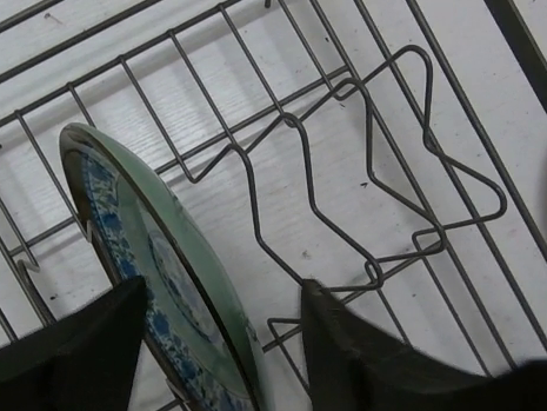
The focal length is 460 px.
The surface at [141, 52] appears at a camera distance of 10.5 inches.
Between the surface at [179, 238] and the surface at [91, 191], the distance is 3.4 inches.
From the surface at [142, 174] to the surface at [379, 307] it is 7.4 inches.
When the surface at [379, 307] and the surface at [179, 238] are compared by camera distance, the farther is the surface at [379, 307].
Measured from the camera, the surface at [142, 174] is 5.2 inches away.
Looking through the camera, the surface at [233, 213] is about 10.5 inches away.
